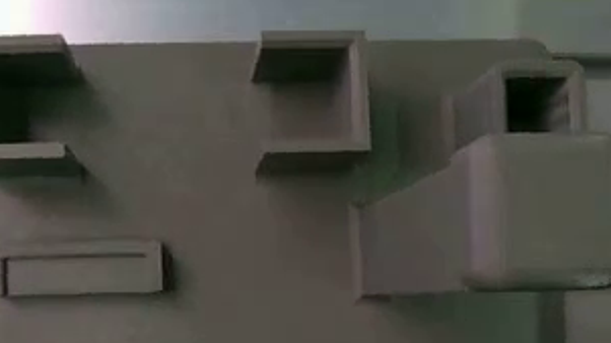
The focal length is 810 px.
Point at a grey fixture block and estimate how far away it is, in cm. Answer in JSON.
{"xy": [68, 266], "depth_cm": 27.1}
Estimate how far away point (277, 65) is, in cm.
26.5
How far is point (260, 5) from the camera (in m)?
0.292
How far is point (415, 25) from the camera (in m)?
0.293
